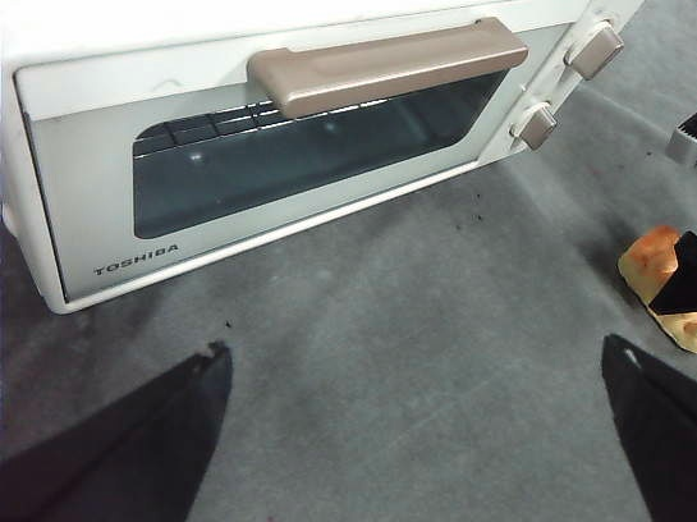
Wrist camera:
if the hand moves 4 centimetres straight ahead, does it still fall short of the cream-white oven
Yes or no?
=> yes
How far laterally do the gripper fingers have to travel to be aligned with the bread in centimetres? A rough figure will do. Spell it out.
=> right by eighteen centimetres
I need to point straight at the cream-white oven. How much left/right, how much up/down in centimetres? A rough figure will do. Spell it out.
=> left by ten centimetres; up by three centimetres
How far does the TCP still need to travel forward to reach the level of the bread in centimetres? A rough figure will do. Spell it out.
=> thirty-two centimetres
